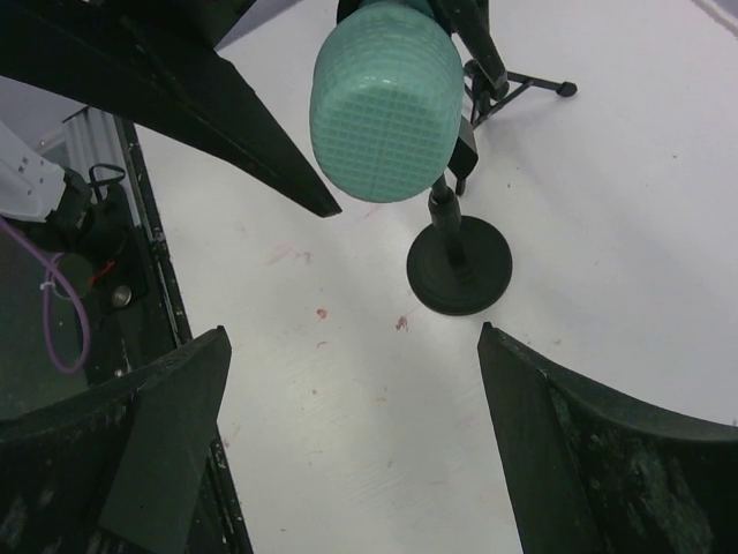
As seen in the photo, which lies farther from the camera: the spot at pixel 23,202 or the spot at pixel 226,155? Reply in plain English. The spot at pixel 23,202 is further.
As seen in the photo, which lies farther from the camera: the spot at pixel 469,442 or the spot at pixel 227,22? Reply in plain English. The spot at pixel 469,442 is further.
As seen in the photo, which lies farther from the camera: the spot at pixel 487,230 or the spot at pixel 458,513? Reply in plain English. The spot at pixel 487,230 is further.
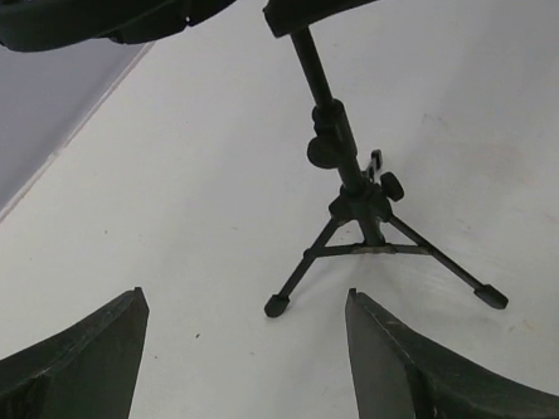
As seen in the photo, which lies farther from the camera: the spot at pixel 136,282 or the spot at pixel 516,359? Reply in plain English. The spot at pixel 136,282 is further.
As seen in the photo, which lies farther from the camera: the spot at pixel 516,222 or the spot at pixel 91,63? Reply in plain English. The spot at pixel 91,63 is further.
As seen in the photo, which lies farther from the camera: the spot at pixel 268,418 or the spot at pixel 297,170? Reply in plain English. The spot at pixel 297,170 is further.
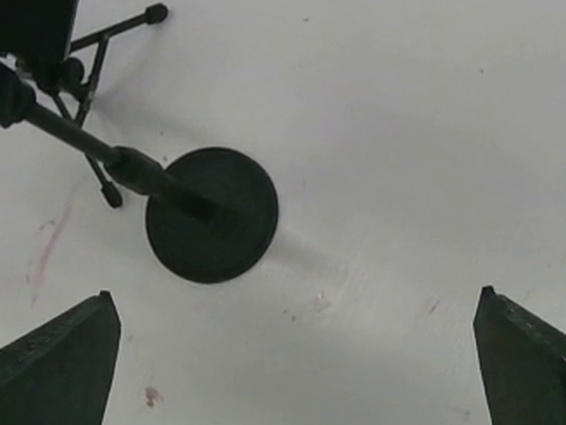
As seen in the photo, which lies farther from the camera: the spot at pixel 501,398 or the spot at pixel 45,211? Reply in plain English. The spot at pixel 45,211 is further.
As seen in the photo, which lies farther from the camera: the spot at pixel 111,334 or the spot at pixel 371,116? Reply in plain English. The spot at pixel 371,116 is further.
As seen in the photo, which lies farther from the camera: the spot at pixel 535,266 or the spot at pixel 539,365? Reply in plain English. The spot at pixel 535,266 is further.
